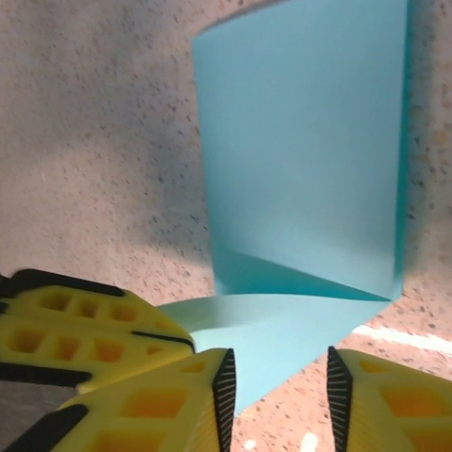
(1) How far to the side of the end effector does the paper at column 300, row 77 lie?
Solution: Right 7 millimetres.
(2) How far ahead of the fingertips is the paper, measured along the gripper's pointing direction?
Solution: Approximately 69 millimetres.
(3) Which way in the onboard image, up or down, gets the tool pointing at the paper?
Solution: Up.
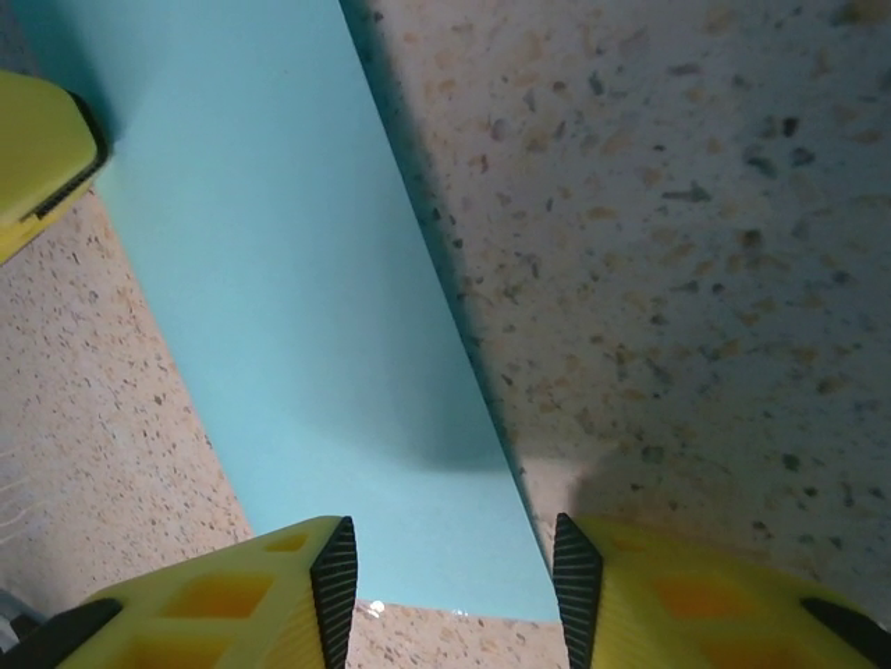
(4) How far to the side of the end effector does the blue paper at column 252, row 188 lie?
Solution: Left 40 millimetres.
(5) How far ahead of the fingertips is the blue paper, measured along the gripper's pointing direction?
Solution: Approximately 42 millimetres.
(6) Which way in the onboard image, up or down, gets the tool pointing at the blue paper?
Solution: Up.
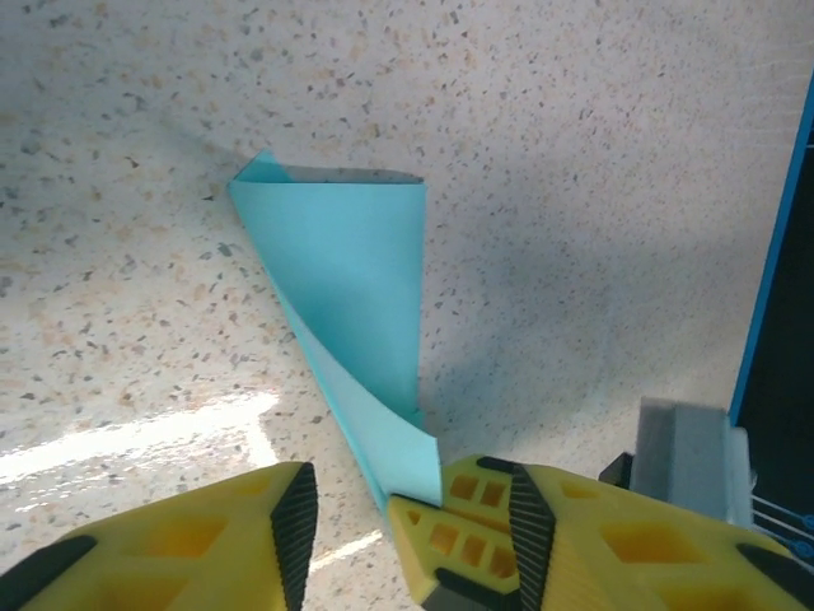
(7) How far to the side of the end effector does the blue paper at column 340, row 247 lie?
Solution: Left 27 millimetres.
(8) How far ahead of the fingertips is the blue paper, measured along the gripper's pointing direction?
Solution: Approximately 100 millimetres.
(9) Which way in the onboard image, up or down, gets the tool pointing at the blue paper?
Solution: Up.
